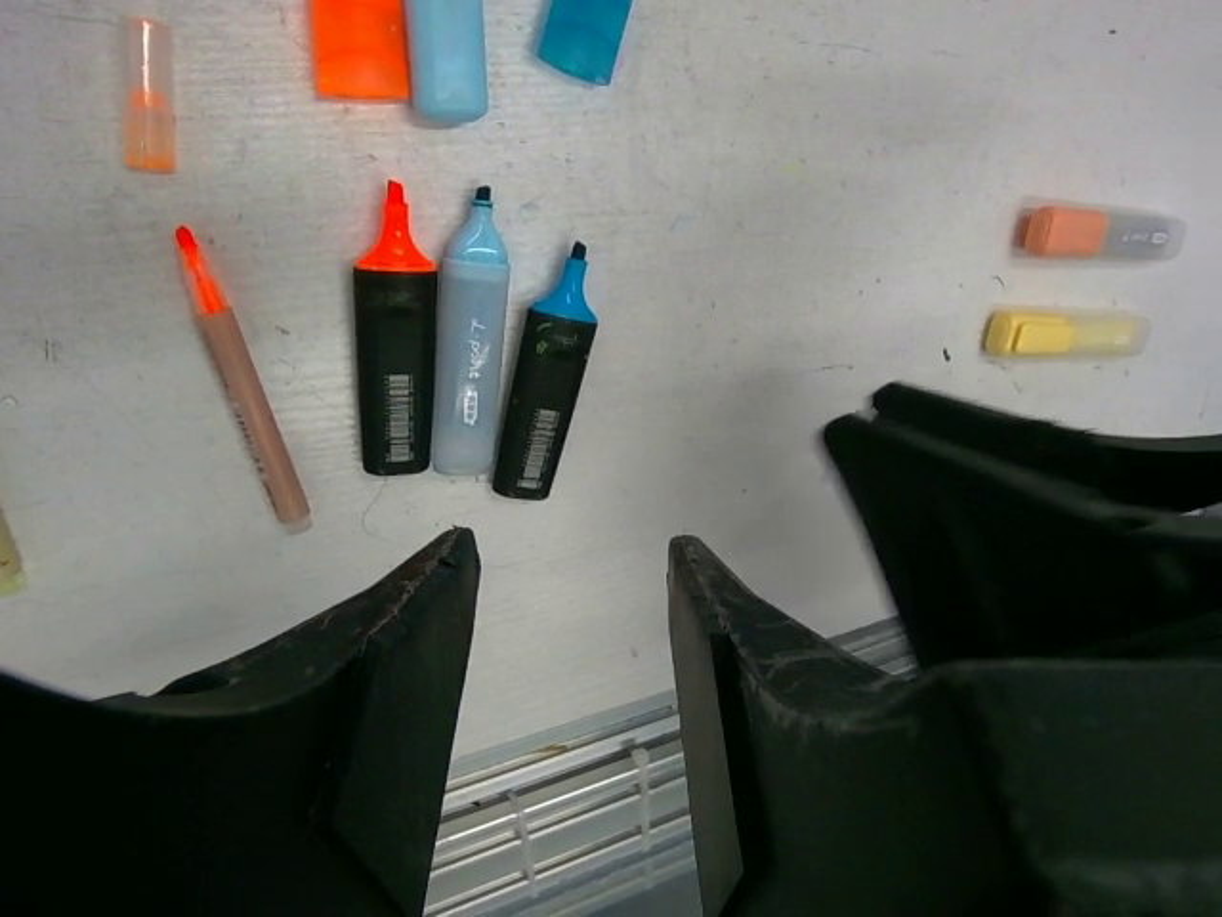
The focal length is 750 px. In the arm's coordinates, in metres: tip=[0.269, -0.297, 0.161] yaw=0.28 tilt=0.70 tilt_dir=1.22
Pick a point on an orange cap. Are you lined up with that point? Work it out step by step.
Orange cap: pixel (359, 48)
Spot straight below the gripper: (417, 399)
Offset right in the image ~ -0.009 m
Offset up in the image ~ 0.109 m
Image right, in the arm's axes = (cos(yaw), sin(yaw)) = (cos(0.28), sin(0.28)) = (0.961, 0.276)
Image up, in the arm's axes = (-sin(yaw), cos(yaw)) = (-0.276, 0.961)
Move = offset right * image right + offset up * image up = -0.009 * (0.961, 0.276) + 0.109 * (-0.276, 0.961) = (-0.039, 0.102) m
Target = tip + move = (0.269, -0.297) + (-0.039, 0.102) = (0.230, -0.195) m
Length of the move = sqrt((-0.039)**2 + 0.102**2) = 0.109 m
Lined up (within 0.02 m)? 0.109 >= 0.02, so no
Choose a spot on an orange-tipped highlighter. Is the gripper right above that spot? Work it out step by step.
Orange-tipped highlighter: pixel (394, 354)
Spot straight below the gripper: (417, 399)
Offset right in the image ~ -0.007 m
Offset up in the image ~ 0.016 m
Image right, in the arm's axes = (cos(yaw), sin(yaw)) = (cos(0.28), sin(0.28)) = (0.961, 0.276)
Image up, in the arm's axes = (-sin(yaw), cos(yaw)) = (-0.276, 0.961)
Move = offset right * image right + offset up * image up = -0.007 * (0.961, 0.276) + 0.016 * (-0.276, 0.961) = (-0.011, 0.013) m
Target = tip + move = (0.269, -0.297) + (-0.011, 0.013) = (0.258, -0.284) m
Length of the move = sqrt((-0.011)**2 + 0.013**2) = 0.017 m
Lined up (within 0.02 m)? 0.017 < 0.02, so yes
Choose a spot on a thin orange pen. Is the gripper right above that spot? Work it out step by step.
Thin orange pen: pixel (245, 392)
Spot straight below the gripper: (417, 399)
Offset right in the image ~ -0.054 m
Offset up in the image ~ 0.007 m
Image right, in the arm's axes = (cos(yaw), sin(yaw)) = (cos(0.28), sin(0.28)) = (0.961, 0.276)
Image up, in the arm's axes = (-sin(yaw), cos(yaw)) = (-0.276, 0.961)
Move = offset right * image right + offset up * image up = -0.054 * (0.961, 0.276) + 0.007 * (-0.276, 0.961) = (-0.054, -0.008) m
Target = tip + move = (0.269, -0.297) + (-0.054, -0.008) = (0.215, -0.305) m
Length of the move = sqrt((-0.054)**2 + (-0.008)**2) = 0.055 m
Lined up (within 0.02 m)? 0.055 >= 0.02, so no
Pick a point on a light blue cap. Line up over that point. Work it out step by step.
Light blue cap: pixel (443, 58)
Spot straight below the gripper: (417, 399)
Offset right in the image ~ 0.015 m
Offset up in the image ~ 0.107 m
Image right, in the arm's axes = (cos(yaw), sin(yaw)) = (cos(0.28), sin(0.28)) = (0.961, 0.276)
Image up, in the arm's axes = (-sin(yaw), cos(yaw)) = (-0.276, 0.961)
Move = offset right * image right + offset up * image up = 0.015 * (0.961, 0.276) + 0.107 * (-0.276, 0.961) = (-0.015, 0.107) m
Target = tip + move = (0.269, -0.297) + (-0.015, 0.107) = (0.254, -0.190) m
Length of the move = sqrt((-0.015)**2 + 0.107**2) = 0.108 m
Lined up before moving (within 0.02 m)? 0.108 >= 0.02, so no
